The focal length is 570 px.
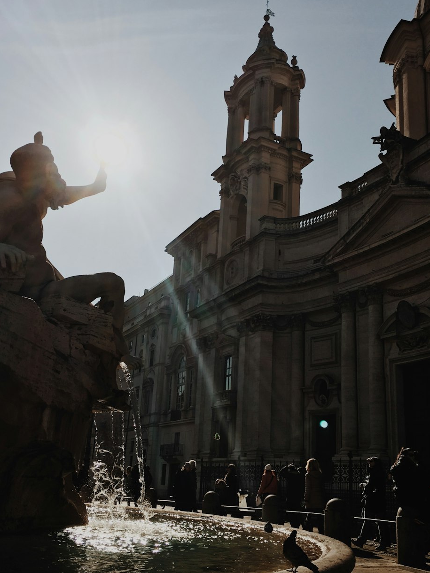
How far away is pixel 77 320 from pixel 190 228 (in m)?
35.6

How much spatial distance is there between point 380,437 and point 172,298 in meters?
23.7

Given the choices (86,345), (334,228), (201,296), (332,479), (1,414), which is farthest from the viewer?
(201,296)

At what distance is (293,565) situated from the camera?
11.4ft

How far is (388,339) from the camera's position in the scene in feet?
70.2

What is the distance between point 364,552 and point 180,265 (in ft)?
114

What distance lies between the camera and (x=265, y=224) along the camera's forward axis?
29.6 metres

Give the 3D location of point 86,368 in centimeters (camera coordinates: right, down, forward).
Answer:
(-120, 77, 534)

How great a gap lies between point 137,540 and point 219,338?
26232mm

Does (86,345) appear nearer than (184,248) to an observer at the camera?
Yes

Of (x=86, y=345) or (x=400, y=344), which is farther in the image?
(x=400, y=344)

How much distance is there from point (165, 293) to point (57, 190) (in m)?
39.9

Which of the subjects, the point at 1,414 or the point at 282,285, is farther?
the point at 282,285

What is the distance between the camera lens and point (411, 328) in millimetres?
20504

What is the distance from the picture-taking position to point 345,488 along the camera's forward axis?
1947cm

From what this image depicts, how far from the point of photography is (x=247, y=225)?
102ft

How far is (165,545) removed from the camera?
5102 mm

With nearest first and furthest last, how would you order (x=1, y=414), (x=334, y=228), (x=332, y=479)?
(x=1, y=414)
(x=332, y=479)
(x=334, y=228)

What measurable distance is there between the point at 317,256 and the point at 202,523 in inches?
816

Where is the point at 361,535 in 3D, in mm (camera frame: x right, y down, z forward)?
(2494, 4246, 9731)

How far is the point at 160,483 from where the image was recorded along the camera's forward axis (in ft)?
124

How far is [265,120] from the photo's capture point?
107ft

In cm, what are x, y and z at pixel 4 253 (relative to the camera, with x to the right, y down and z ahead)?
(-182, -28, 493)
